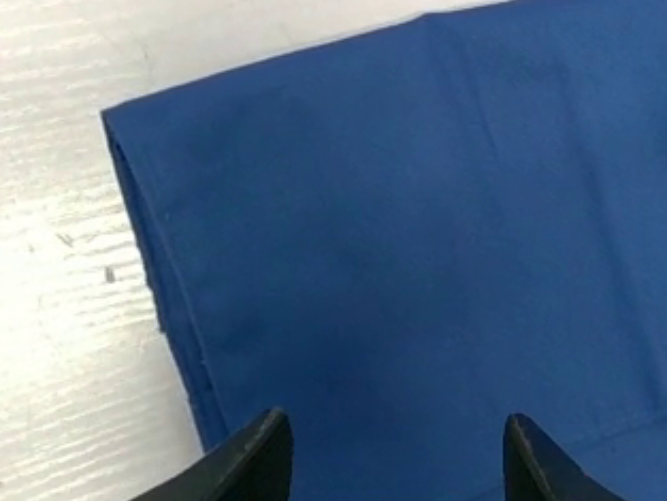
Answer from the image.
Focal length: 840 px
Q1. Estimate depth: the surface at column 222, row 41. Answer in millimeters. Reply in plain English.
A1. The surface at column 222, row 41 appears at a camera distance of 254mm.

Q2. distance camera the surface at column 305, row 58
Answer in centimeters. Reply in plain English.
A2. In camera coordinates, the surface at column 305, row 58 has a depth of 24.7cm.

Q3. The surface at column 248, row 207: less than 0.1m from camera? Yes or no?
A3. No

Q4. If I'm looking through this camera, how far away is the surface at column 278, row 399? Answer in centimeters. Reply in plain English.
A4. Measured from the camera, the surface at column 278, row 399 is 24.1cm away.

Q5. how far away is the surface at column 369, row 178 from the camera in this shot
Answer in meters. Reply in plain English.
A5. The surface at column 369, row 178 sits 0.247m from the camera.

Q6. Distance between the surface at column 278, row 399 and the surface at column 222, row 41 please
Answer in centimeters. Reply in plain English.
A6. The surface at column 222, row 41 lies at a distance from the surface at column 278, row 399 of about 10.5cm.

